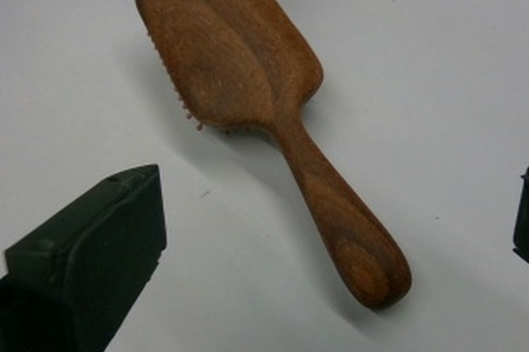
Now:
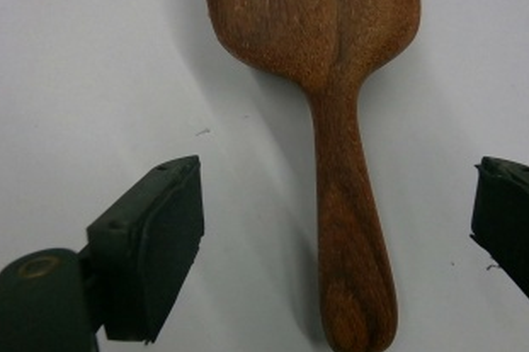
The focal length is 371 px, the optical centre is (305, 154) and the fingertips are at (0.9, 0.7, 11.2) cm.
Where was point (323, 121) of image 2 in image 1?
[283, 137]
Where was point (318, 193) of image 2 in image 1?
[300, 186]
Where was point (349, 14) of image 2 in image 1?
[273, 72]
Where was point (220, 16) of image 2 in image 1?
[193, 103]
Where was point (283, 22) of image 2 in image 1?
[233, 90]
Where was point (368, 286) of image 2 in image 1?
[364, 233]
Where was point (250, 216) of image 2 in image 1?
[261, 238]
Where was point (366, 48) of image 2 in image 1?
[292, 87]
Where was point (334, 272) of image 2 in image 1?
[334, 234]
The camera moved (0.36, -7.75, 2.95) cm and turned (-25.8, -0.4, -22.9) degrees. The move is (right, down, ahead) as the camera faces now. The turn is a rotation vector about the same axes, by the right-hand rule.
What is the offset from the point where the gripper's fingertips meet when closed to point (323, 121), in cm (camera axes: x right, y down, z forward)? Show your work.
Same point in image 1: (283, 137)
Lens distortion: small
Without the rotation = (283, 137) rotated by (25.8, 0.4, 22.9) degrees = (329, -50)
Parallax in y = -50 − 121 = -171 px
Pixels from centre = -50 − 154 = -204 px
Depth = (focal length × move down − pixels from centre × move ahead) / parallax = (371 × (-7.75) − (-204) × 2.95) / (-171) = (-2875.25 − (-601.8)) / (-171) = -2273.45 / (-171) = 13.3 cm
Right of the camera = (x − centre x) × depth / focal length = (323 − 305) × 13.3 / 371 = 0.6 cm
Down from the camera = (y − centre y) × depth / focal length = (121 − 154) × 13.3 / 371 = -1.2 cm
Offset = (right, down, depth) − fingertips = (0.6, -1.2, 13.3) − (0.9, 0.7, 11.2) = (-0.3, -1.9, 2.1) cm
Between the fingers? no
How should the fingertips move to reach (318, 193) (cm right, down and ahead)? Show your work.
Same point in image 1: (300, 186)
Lens distortion: small
Without the rotation = (300, 186) rotated by (25.8, 0.4, 22.9) degrees = (324, 13)
Parallax in y = 13 − 193 = -180 px
Pixels from centre = 13 − 154 = -141 px
Depth = (focal length × move down − pixels from centre × move ahead) / parallax = (371 × (-7.75) − (-141) × 2.95) / (-180) = (-2875.25 − (-415.95)) / (-180) = -2459.3 / (-180) = 13.7 cm
Right of the camera = (x − centre x) × depth / focal length = (318 − 305) × 13.7 / 371 = 0.5 cm
Down from the camera = (y − centre y) × depth / focal length = (193 − 154) × 13.7 / 371 = 1.4 cm
Offset = (right, down, depth) − fingertips = (0.5, 1.4, 13.7) − (0.9, 0.7, 11.2) = (-0.4, 0.7, 2.5) cm
Between the fingers? no
